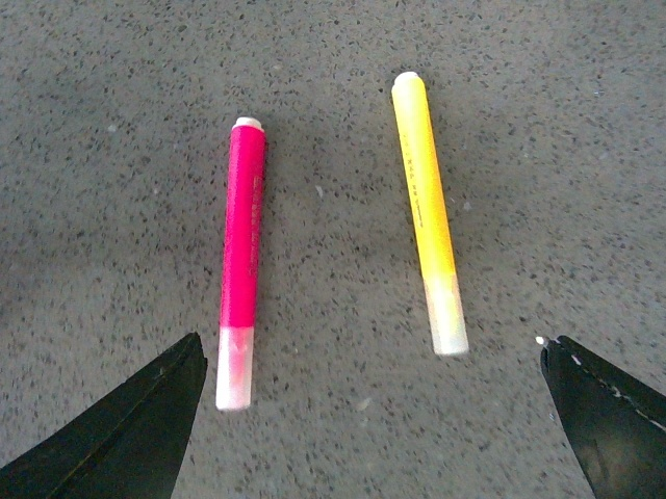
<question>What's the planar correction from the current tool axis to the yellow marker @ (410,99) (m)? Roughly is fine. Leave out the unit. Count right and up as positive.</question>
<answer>(0.03, 0.04)</answer>
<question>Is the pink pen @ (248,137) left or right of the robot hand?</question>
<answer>left</answer>
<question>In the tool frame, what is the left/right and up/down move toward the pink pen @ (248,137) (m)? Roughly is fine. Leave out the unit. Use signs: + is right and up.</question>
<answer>(-0.05, 0.02)</answer>
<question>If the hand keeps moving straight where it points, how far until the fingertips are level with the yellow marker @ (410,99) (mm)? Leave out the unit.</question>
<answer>123</answer>
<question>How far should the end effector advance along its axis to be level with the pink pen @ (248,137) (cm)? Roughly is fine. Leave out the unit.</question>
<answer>11</answer>
